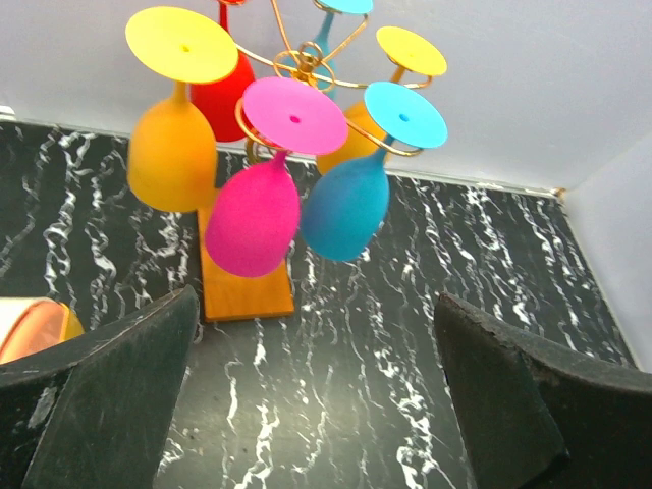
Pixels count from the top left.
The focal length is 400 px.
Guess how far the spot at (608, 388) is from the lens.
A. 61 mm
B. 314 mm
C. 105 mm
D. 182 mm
A.

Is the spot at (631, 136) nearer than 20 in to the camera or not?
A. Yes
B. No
B.

